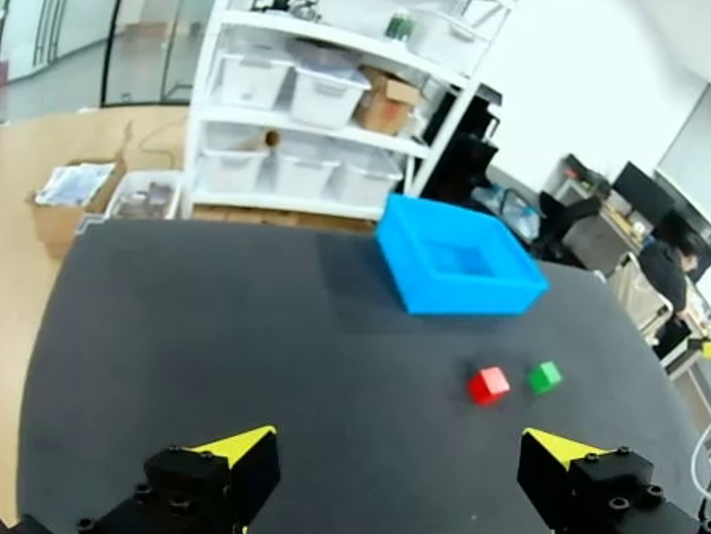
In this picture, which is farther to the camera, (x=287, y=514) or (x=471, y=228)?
(x=471, y=228)

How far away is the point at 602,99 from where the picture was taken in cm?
193.9

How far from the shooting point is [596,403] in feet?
1.280

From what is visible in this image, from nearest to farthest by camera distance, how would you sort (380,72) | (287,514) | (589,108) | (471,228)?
(287,514)
(471,228)
(380,72)
(589,108)

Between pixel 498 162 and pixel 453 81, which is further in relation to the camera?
pixel 498 162

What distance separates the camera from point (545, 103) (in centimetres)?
198.7

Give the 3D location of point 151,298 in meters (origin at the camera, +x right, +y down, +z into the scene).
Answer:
(-0.204, 0.024, 0.286)

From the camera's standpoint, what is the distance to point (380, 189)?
1660 millimetres

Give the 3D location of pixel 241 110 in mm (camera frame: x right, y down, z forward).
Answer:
(-468, -634, 1186)

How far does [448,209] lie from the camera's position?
505 millimetres

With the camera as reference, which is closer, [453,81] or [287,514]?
[287,514]

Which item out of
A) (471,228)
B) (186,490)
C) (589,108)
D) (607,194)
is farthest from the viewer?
(607,194)

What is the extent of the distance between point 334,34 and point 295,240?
3.583ft

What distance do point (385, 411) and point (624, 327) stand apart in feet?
2.391

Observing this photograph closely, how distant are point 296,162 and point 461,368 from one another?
128.2 cm

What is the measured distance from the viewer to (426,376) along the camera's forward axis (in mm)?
335

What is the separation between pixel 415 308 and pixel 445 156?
5.014ft

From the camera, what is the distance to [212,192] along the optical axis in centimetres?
143.1

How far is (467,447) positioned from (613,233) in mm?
3181

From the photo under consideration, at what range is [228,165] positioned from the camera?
135.0cm

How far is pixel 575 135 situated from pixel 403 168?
163.2 centimetres

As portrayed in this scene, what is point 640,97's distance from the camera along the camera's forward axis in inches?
73.98

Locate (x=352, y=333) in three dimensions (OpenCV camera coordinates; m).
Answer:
(-0.004, 0.069, 0.347)
